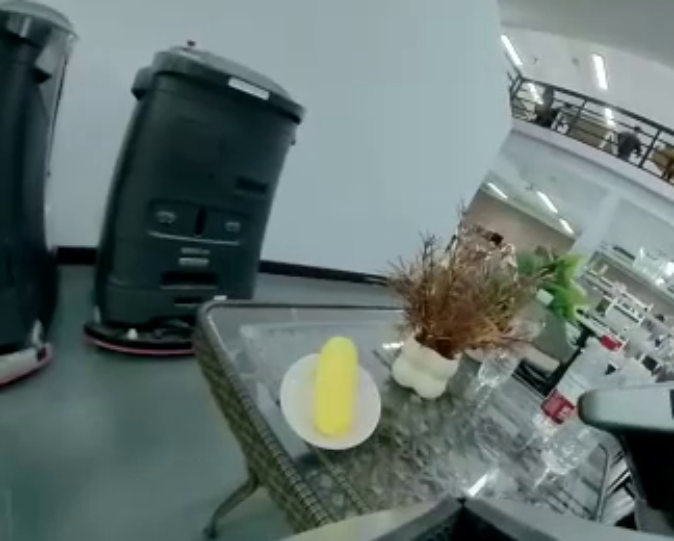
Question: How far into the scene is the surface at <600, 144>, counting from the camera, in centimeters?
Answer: 391.9cm

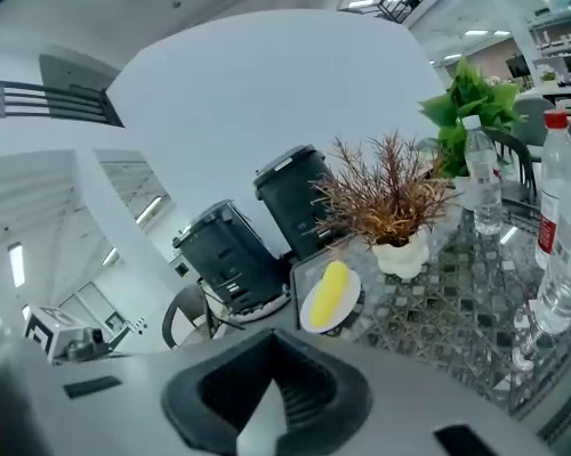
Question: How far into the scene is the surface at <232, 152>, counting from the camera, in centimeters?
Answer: 173.6cm

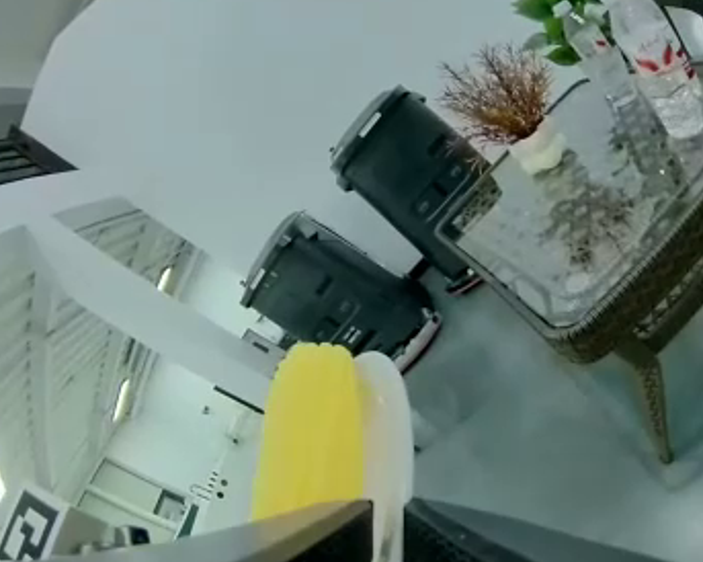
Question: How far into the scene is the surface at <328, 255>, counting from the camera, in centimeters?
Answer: 171.1cm

